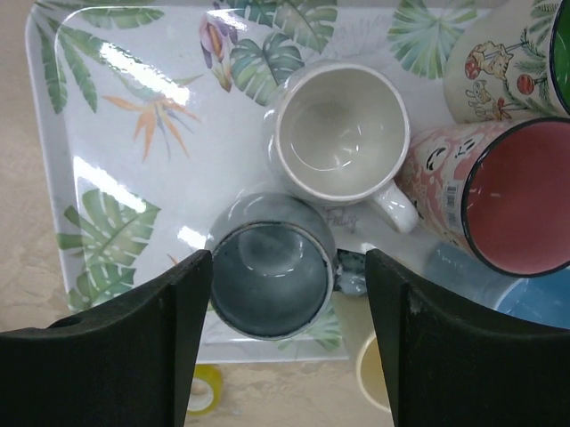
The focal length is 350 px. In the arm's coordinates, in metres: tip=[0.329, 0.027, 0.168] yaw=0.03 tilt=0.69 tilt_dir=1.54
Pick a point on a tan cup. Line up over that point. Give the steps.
Tan cup: pixel (351, 309)
Where the gripper would land: (283, 223)
Gap right in the picture ≈ 0.052 m
Gap up in the picture ≈ -0.076 m
Picture right, in the arm's axes = (cos(yaw), sin(yaw)) = (cos(0.03), sin(0.03)) = (1.000, 0.030)
Picture up, in the arm's axes = (-sin(yaw), cos(yaw)) = (-0.030, 1.000)
Move = gap right × picture right + gap up × picture up = 0.052 × (1.000, 0.030) + (-0.076) × (-0.030, 1.000) = (0.054, -0.074) m
Goal = tip + move = (0.329, 0.027) + (0.054, -0.074) = (0.383, -0.047) m
Distance to move = √(0.054² + (-0.074)²) = 0.092 m
Lined up already (within 0.02 m)? 0.092 ≥ 0.02, so no
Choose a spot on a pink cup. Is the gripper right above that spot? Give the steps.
Pink cup: pixel (487, 184)
Where the gripper would land: (283, 223)
Gap right in the picture ≈ 0.161 m
Gap up in the picture ≈ 0.015 m
Picture right, in the arm's axes = (cos(yaw), sin(yaw)) = (cos(0.03), sin(0.03)) = (1.000, 0.030)
Picture up, in the arm's axes = (-sin(yaw), cos(yaw)) = (-0.030, 1.000)
Move = gap right × picture right + gap up × picture up = 0.161 × (1.000, 0.030) + 0.015 × (-0.030, 1.000) = (0.161, 0.020) m
Goal = tip + move = (0.329, 0.027) + (0.161, 0.020) = (0.490, 0.047) m
Distance to move = √(0.161² + 0.020²) = 0.162 m
Lined up (within 0.02 m)? 0.162 ≥ 0.02, so no
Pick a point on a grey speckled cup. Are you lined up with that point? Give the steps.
Grey speckled cup: pixel (278, 273)
Where the gripper would land: (283, 223)
Gap right in the picture ≈ -0.003 m
Gap up in the picture ≈ -0.062 m
Picture right, in the arm's axes = (cos(yaw), sin(yaw)) = (cos(0.03), sin(0.03)) = (1.000, 0.030)
Picture up, in the arm's axes = (-sin(yaw), cos(yaw)) = (-0.030, 1.000)
Move = gap right × picture right + gap up × picture up = -0.003 × (1.000, 0.030) + (-0.062) × (-0.030, 1.000) = (-0.001, -0.062) m
Goal = tip + move = (0.329, 0.027) + (-0.001, -0.062) = (0.328, -0.035) m
Distance to move = √((-0.001)² + (-0.062)²) = 0.062 m
Lined up (within 0.02 m)? 0.062 ≥ 0.02, so no
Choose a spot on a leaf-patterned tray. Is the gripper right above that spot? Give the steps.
Leaf-patterned tray: pixel (153, 89)
Where the gripper would land: (283, 223)
Gap right in the picture ≈ -0.098 m
Gap up in the picture ≈ 0.089 m
Picture right, in the arm's axes = (cos(yaw), sin(yaw)) = (cos(0.03), sin(0.03)) = (1.000, 0.030)
Picture up, in the arm's axes = (-sin(yaw), cos(yaw)) = (-0.030, 1.000)
Move = gap right × picture right + gap up × picture up = -0.098 × (1.000, 0.030) + 0.089 × (-0.030, 1.000) = (-0.101, 0.086) m
Goal = tip + move = (0.329, 0.027) + (-0.101, 0.086) = (0.228, 0.113) m
Distance to move = √((-0.101)² + 0.086²) = 0.133 m
Lined up (within 0.02 m)? 0.133 ≥ 0.02, so no
